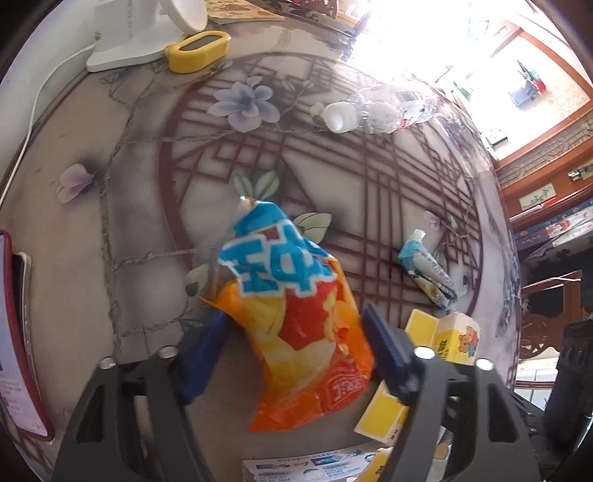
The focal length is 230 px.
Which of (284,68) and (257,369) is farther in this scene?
(284,68)

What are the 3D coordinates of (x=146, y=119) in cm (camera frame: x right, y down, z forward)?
(-13.1, -11.5, 14.3)

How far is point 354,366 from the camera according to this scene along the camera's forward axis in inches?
4.39

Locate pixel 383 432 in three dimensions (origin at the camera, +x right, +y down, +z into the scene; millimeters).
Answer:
(63, 131, 116)

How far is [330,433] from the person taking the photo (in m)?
0.13

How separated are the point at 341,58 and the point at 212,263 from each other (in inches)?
15.27

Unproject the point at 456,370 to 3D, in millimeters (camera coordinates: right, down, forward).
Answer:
(61, 47, 62)

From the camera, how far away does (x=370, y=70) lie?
0.30 meters

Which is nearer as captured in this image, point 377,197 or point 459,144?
point 377,197

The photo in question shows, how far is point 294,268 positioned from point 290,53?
1.052ft

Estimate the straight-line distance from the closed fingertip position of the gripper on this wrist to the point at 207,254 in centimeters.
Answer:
6.5

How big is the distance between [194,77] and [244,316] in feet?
0.78

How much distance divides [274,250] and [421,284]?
0.15 metres

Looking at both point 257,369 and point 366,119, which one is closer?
point 257,369

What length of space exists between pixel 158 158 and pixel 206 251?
85 millimetres

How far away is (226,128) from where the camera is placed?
166 mm

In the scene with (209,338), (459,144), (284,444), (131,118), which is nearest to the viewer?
(209,338)

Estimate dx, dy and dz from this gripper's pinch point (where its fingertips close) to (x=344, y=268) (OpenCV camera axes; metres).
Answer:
(0.036, -0.021, 0.036)

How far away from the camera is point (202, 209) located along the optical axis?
14.3cm

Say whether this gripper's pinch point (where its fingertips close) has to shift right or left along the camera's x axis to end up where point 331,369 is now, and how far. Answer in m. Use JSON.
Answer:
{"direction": "right", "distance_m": 0.018}

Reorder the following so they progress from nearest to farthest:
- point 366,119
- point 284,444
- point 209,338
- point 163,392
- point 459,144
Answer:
point 163,392, point 209,338, point 284,444, point 366,119, point 459,144

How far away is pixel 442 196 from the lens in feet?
0.81

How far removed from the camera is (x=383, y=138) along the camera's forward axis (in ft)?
0.77

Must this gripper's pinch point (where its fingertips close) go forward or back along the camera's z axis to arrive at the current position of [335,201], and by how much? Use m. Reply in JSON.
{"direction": "forward", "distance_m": 0.051}

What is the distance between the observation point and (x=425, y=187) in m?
0.24

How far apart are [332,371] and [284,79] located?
0.28 metres

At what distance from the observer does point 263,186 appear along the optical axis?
0.16m
